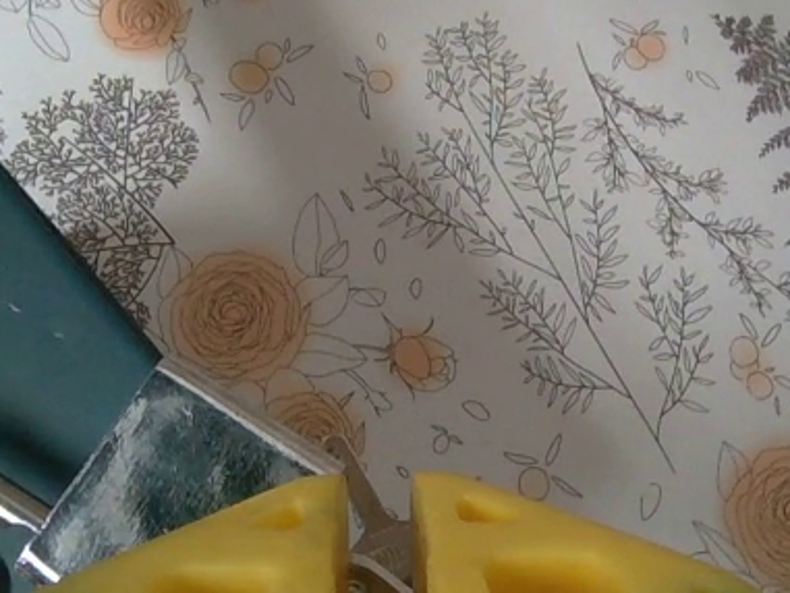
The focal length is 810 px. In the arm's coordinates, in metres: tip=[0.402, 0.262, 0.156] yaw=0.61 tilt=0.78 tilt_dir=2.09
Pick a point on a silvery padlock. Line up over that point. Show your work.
Silvery padlock: pixel (183, 457)
Spot straight below the gripper: (329, 499)
Error right in the picture ≈ -0.023 m
Error up in the picture ≈ 0.007 m
Picture right, in the arm's axes = (cos(yaw), sin(yaw)) = (cos(0.61), sin(0.61)) = (0.820, 0.573)
Picture up, in the arm's axes = (-sin(yaw), cos(yaw)) = (-0.573, 0.820)
Move = error right × picture right + error up × picture up = -0.023 × (0.820, 0.573) + 0.007 × (-0.573, 0.820) = (-0.023, -0.007) m
New position = tip + move = (0.402, 0.262) + (-0.023, -0.007) = (0.379, 0.255) m
Distance to move = √((-0.023)² + (-0.007)²) = 0.024 m
Lined up before moving (within 0.02 m)? 0.024 ≥ 0.02, so no
